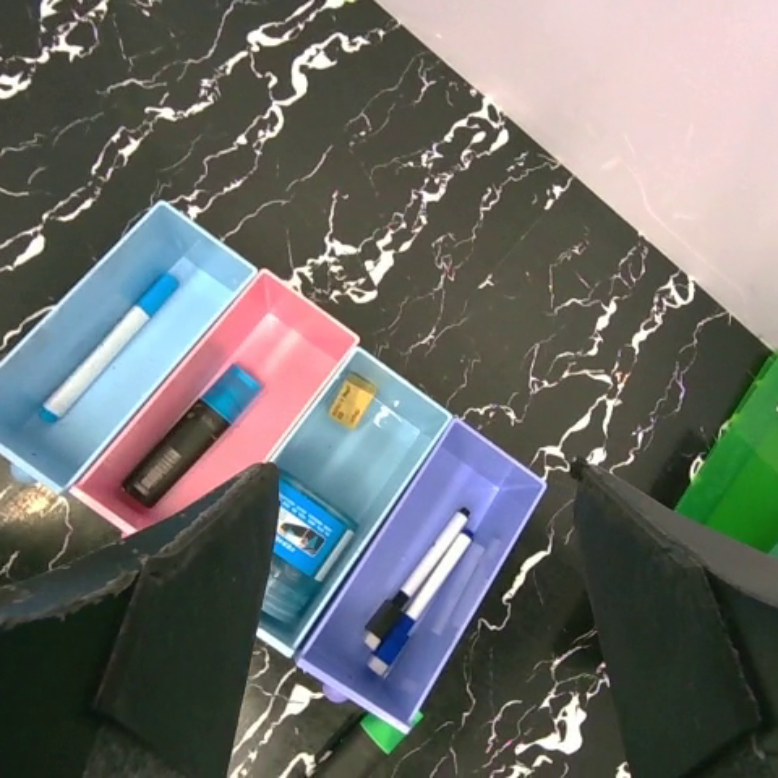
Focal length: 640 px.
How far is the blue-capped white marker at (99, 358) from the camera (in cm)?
40.8
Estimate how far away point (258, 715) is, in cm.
40.1
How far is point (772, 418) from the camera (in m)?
0.520
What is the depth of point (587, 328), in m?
0.511
